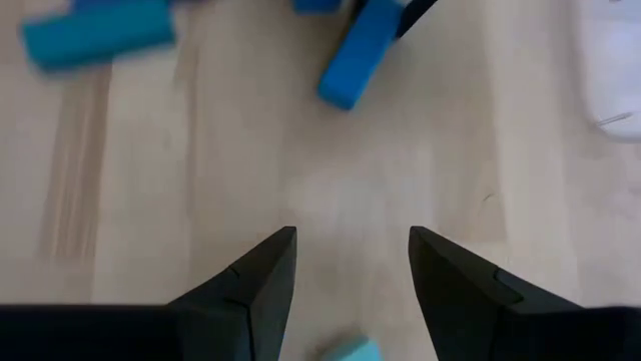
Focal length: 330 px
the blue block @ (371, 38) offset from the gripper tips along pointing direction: 4.6 in.
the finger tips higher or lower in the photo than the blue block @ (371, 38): Lower.
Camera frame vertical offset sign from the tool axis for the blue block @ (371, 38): Up.
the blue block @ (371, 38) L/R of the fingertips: Right.
